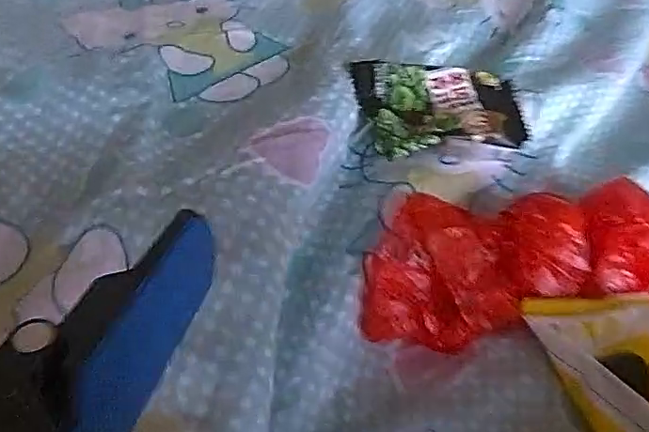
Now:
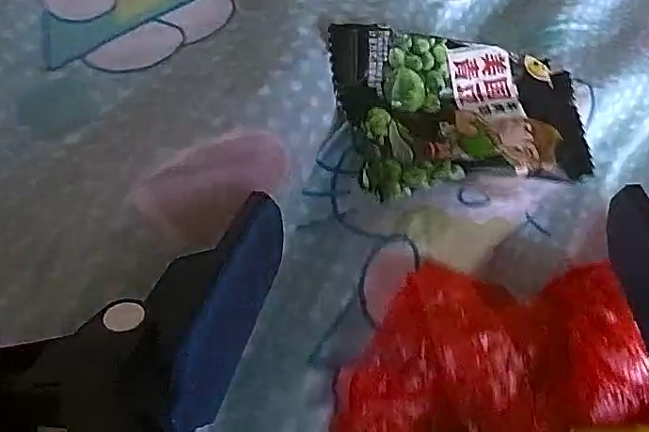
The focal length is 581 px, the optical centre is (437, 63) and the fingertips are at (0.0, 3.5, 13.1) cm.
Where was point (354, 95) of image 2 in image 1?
[368, 102]
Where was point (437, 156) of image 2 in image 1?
[422, 132]
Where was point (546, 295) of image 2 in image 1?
[503, 214]
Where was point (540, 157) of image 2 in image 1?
[491, 130]
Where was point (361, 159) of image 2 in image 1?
[375, 137]
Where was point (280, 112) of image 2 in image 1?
[323, 108]
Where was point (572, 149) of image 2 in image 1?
[513, 125]
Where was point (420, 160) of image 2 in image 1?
[412, 135]
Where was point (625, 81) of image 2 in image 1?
[567, 88]
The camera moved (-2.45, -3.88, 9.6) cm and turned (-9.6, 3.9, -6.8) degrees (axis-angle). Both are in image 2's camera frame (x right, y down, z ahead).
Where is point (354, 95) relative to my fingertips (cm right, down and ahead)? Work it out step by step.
Match in image 1: (368, 102)
Lens distortion: small
Corrected for the turn = (368, 102) rotated by (9.6, -3.9, 6.8) degrees = (329, -6)
Parallax in y = -6 - 95 = -101 px
Pixels from centre = -6 - 63 = -69 px
Depth = (focal length * move down - pixels from centre * move ahead) / parallax = (581 * (-3.88) - (-69) * 9.6) / (-101) = (-2254.28 - (-662.4)) / (-101) = -1591.88 / (-101) = 15.8 cm
Right of the camera = (x - centre x) * depth / focal length = (354 - 437) * 15.8 / 581 = -2.3 cm
Down from the camera = (y - centre y) * depth / focal length = (95 - 63) * 15.8 / 581 = 0.9 cm
Offset = (right, down, depth) - fingertips = (-2.3, 0.9, 15.8) - (0.0, 3.5, 13.1) = (-2.3, -2.6, 2.7) cm
Between the fingers? no
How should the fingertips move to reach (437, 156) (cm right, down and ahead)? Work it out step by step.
Match in image 1: (422, 132)
Lens distortion: small
Corrected for the turn = (422, 132) rotated by (9.6, -3.9, 6.8) degrees = (380, 30)
Parallax in y = 30 - 156 = -126 px
Pixels from centre = 30 - 63 = -33 px
Depth = (focal length * move down - pixels from centre * move ahead) / parallax = (581 * (-3.88) - (-33) * 9.6) / (-126) = (-2254.28 - (-316.8)) / (-126) = -1937.48 / (-126) = 15.4 cm
Right of the camera = (x - centre x) * depth / focal length = (437 - 437) * 15.4 / 581 = 0.0 cm
Down from the camera = (y - centre y) * depth / focal length = (156 - 63) * 15.4 / 581 = 2.5 cm
Offset = (right, down, depth) - fingertips = (0.0, 2.5, 15.4) - (0.0, 3.5, 13.1) = (0.0, -1.0, 2.3) cm
Between the fingers? no
